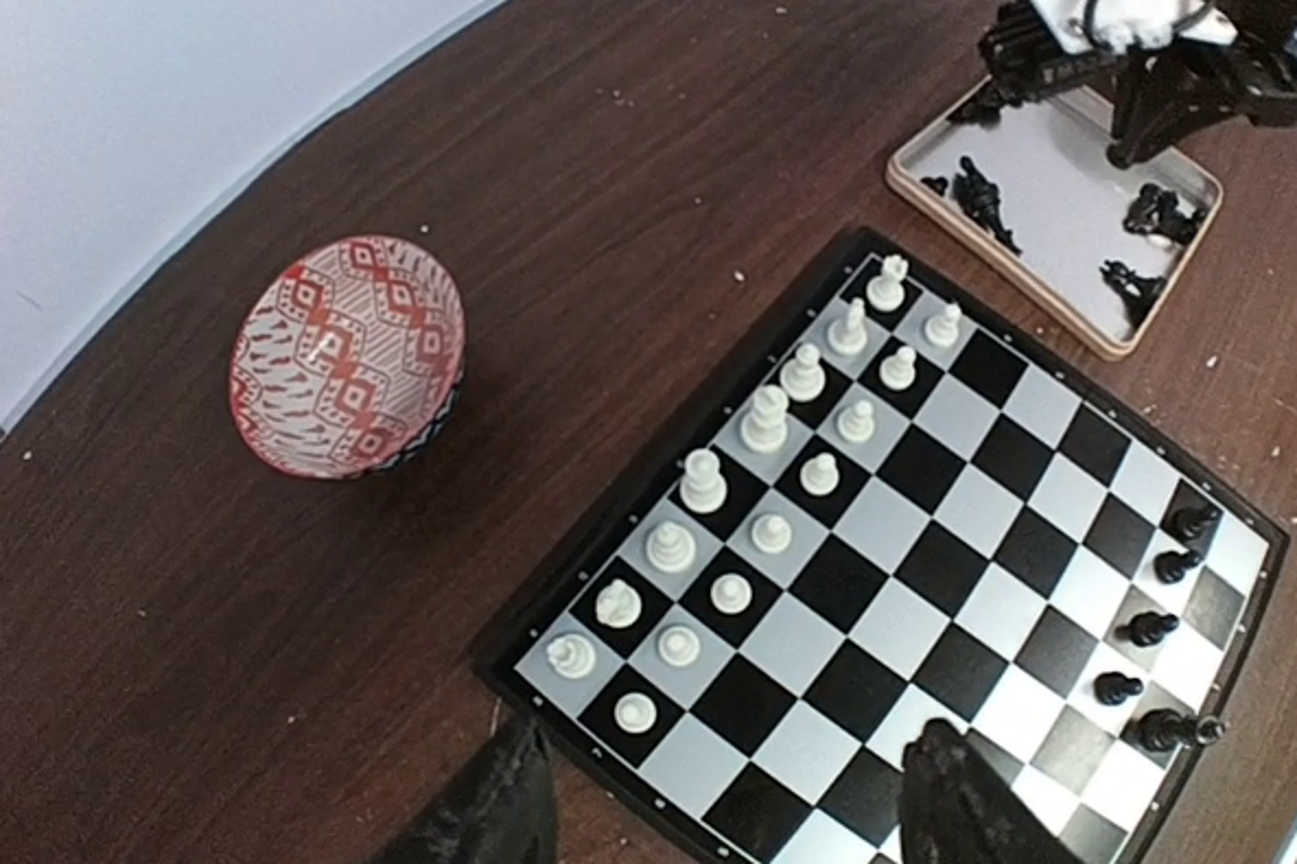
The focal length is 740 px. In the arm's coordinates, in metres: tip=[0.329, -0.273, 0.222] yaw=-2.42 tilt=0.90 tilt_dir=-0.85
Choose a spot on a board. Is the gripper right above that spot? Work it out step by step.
Board: pixel (965, 582)
Spot straight below the gripper: (725, 738)
Gap right in the image: about 0.101 m
Gap up in the image: about 0.062 m
Image right, in the arm's axes = (cos(yaw), sin(yaw)) = (cos(-2.42), sin(-2.42)) = (-0.751, -0.661)
Image up, in the arm's axes = (-sin(yaw), cos(yaw)) = (0.661, -0.751)
Move = gap right * image right + gap up * image up = 0.101 * (-0.751, -0.661) + 0.062 * (0.661, -0.751) = (-0.035, -0.113) m
Target = tip + move = (0.329, -0.273) + (-0.035, -0.113) = (0.294, -0.386) m
Distance to move = sqrt((-0.035)^2 + (-0.113)^2) = 0.118 m
Lined up (within 0.02 m)? 0.118 >= 0.02, so no
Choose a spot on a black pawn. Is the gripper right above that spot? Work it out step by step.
Black pawn: pixel (1116, 687)
Spot straight below the gripper: (725, 738)
Gap right in the image: about 0.165 m
Gap up in the image: about 0.009 m
Image right, in the arm's axes = (cos(yaw), sin(yaw)) = (cos(-2.42), sin(-2.42)) = (-0.751, -0.661)
Image up, in the arm's axes = (-sin(yaw), cos(yaw)) = (0.661, -0.751)
Move = gap right * image right + gap up * image up = 0.165 * (-0.751, -0.661) + 0.009 * (0.661, -0.751) = (-0.118, -0.116) m
Target = tip + move = (0.329, -0.273) + (-0.118, -0.116) = (0.211, -0.389) m
Distance to move = sqrt((-0.118)^2 + (-0.116)^2) = 0.165 m
Lined up (within 0.02 m)? 0.165 >= 0.02, so no
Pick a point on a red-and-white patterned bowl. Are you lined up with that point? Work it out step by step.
Red-and-white patterned bowl: pixel (353, 348)
Spot straight below the gripper: (725, 738)
Gap right in the image: about -0.189 m
Gap up in the image: about 0.170 m
Image right, in the arm's axes = (cos(yaw), sin(yaw)) = (cos(-2.42), sin(-2.42)) = (-0.751, -0.661)
Image up, in the arm's axes = (-sin(yaw), cos(yaw)) = (0.661, -0.751)
Move = gap right * image right + gap up * image up = -0.189 * (-0.751, -0.661) + 0.170 * (0.661, -0.751) = (0.254, -0.003) m
Target = tip + move = (0.329, -0.273) + (0.254, -0.003) = (0.583, -0.276) m
Distance to move = sqrt(0.254^2 + (-0.003)^2) = 0.254 m
Lined up (within 0.02 m)? 0.254 >= 0.02, so no
